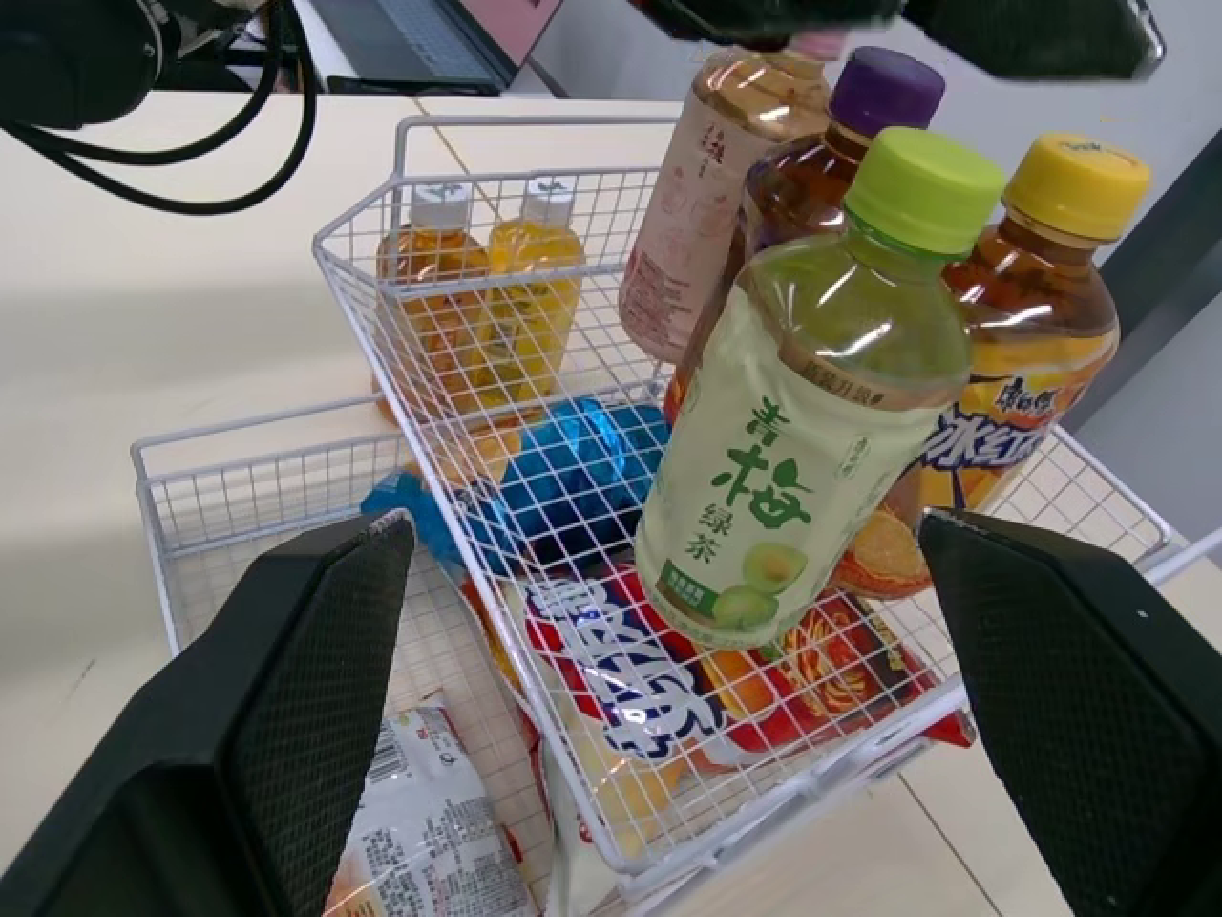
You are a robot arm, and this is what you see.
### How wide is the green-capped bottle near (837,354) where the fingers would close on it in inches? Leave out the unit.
2.4

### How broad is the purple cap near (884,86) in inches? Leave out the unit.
1.2

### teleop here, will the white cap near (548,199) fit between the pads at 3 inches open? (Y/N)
Y.

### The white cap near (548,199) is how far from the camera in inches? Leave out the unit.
15.7

